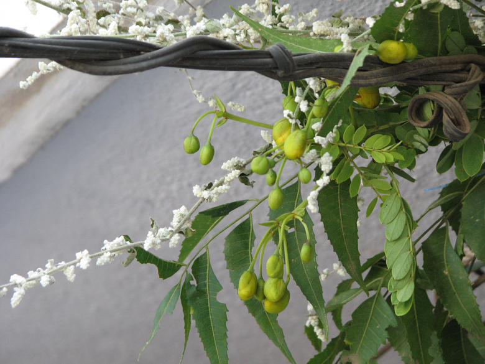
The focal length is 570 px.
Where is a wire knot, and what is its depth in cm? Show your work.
Pixel: (448, 106)
Edge pixels: (416, 127), (482, 76)
Size in pixels = √((482 − 416)² + (127 − 76)²) = 83 px
Actual size ≈ 3.8 cm
Distance = focal length × actual size / size in pixels = 570 × 3.8 / 83 = 26.1 cm
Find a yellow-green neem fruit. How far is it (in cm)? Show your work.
Pixel: (392, 51)
Edge pixels: (377, 50), (405, 52)
Size in pixels = √((405 − 377)² + (52 − 50)²) = 28 px
Actual size ≈ 1.2 cm
Distance = focal length × actual size / size in pixels = 570 × 1.2 / 28 = 24.4 cm
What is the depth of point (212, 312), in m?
0.36
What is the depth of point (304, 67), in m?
0.23
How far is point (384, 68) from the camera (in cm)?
24.5
